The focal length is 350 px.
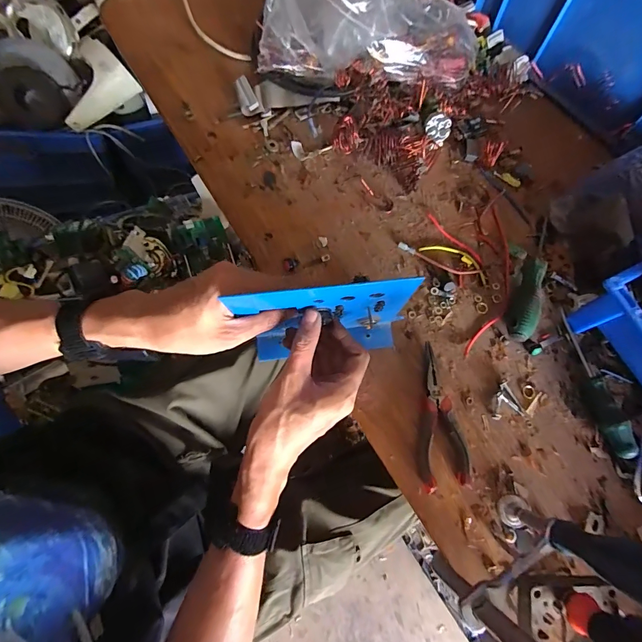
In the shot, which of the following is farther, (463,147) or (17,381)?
(17,381)

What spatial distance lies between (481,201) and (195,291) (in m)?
0.401

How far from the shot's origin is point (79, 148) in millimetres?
996

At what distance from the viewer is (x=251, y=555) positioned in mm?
291

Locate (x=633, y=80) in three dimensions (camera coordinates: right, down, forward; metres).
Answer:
(0.413, -0.316, 0.444)

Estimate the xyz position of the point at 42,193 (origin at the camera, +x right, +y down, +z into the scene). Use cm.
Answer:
(-76.2, -34.9, 103.2)

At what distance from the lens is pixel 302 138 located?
518 mm

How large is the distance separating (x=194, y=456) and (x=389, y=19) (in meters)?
0.644

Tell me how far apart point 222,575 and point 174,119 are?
566 mm

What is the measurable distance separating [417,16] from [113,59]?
0.794 m

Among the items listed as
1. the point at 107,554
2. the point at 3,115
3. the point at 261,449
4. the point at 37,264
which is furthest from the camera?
the point at 3,115

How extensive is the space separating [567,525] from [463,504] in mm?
102

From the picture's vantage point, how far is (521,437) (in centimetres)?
37.6

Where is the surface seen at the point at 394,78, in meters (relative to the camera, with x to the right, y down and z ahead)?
(0.108, -0.344, 0.502)

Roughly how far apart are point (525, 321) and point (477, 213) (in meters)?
0.171

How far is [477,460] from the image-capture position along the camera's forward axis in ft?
1.204

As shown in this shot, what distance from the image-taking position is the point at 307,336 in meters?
0.303

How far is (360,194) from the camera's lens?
0.480 metres

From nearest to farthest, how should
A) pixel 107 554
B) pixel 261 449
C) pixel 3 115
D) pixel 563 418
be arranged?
pixel 261 449, pixel 107 554, pixel 563 418, pixel 3 115

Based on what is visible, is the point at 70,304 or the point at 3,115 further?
the point at 3,115

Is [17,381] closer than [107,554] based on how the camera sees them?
No

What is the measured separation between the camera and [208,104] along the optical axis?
0.541 m

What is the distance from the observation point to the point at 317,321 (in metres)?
0.307
